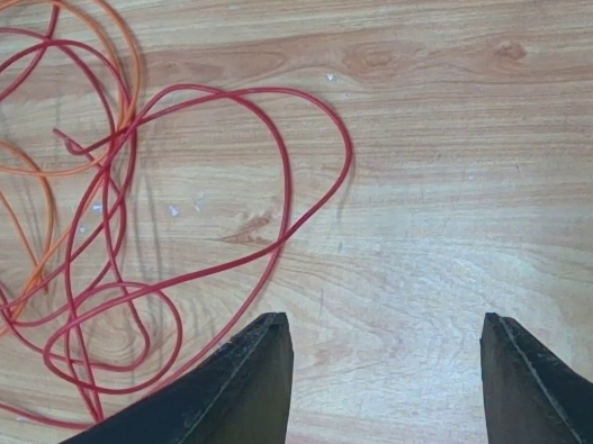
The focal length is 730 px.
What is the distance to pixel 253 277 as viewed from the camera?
0.271 m

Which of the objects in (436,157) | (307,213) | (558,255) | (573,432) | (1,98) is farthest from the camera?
(1,98)

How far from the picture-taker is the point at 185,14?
0.947 ft

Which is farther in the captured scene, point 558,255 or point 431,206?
point 431,206

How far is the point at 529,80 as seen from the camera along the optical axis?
0.721 ft

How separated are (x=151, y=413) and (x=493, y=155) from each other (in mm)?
160

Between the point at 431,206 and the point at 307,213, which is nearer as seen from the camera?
the point at 431,206

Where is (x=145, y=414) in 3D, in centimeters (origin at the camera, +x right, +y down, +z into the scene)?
(-1.9, 2.5, 9.6)

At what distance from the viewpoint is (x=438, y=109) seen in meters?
0.235

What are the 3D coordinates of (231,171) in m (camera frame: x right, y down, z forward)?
(-0.023, -0.019, 0.277)

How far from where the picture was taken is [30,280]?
1.077 ft

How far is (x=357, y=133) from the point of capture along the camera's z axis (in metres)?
0.250

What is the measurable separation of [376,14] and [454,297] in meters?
0.099

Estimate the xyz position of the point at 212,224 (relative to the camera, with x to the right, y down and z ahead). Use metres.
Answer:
(-0.031, 0.001, 0.281)

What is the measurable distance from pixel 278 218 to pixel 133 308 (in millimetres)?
77

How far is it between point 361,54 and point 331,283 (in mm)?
80

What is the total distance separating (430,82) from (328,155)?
1.73 inches

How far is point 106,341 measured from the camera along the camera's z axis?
12.11 inches

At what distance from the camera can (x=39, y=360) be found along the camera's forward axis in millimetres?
327

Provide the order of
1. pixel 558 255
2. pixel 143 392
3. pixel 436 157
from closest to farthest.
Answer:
pixel 558 255 < pixel 436 157 < pixel 143 392

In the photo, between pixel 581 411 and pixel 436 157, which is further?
pixel 436 157

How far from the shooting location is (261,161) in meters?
0.270

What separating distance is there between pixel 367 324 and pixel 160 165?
0.350 feet
